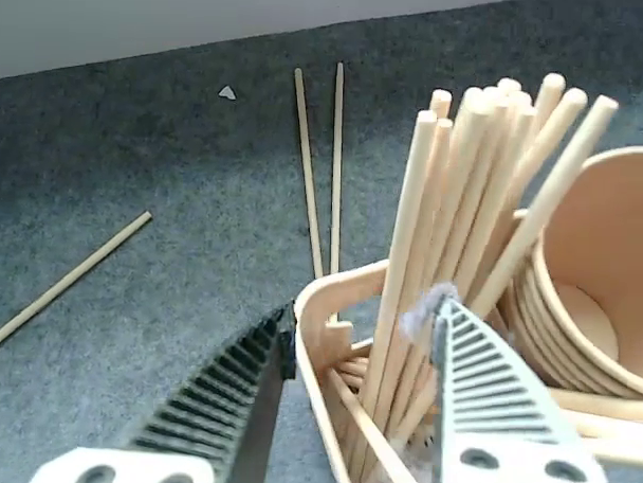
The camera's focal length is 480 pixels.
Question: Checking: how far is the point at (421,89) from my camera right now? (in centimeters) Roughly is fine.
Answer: 29

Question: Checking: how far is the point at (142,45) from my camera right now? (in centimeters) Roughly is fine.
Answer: 28

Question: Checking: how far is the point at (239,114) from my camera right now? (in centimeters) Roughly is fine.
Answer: 28

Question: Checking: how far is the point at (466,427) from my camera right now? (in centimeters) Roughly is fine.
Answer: 8

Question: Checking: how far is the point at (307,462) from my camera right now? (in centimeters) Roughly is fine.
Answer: 25

